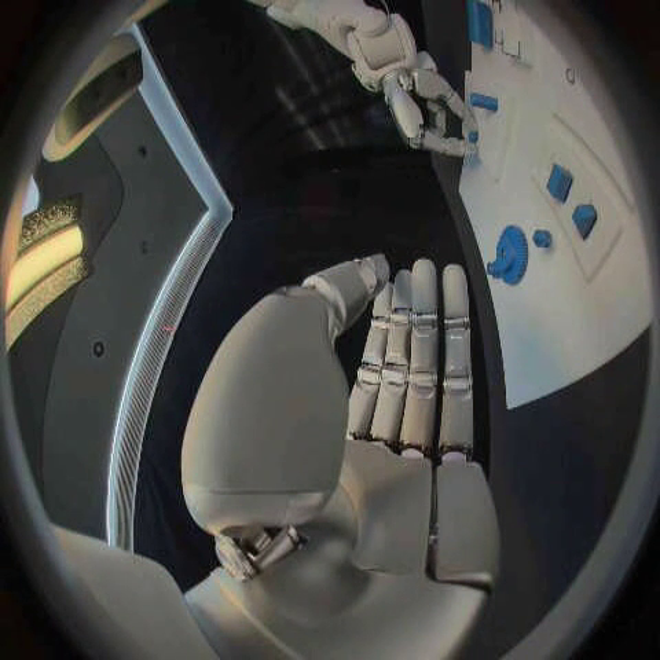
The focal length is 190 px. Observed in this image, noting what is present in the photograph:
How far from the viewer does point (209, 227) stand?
4.033 feet
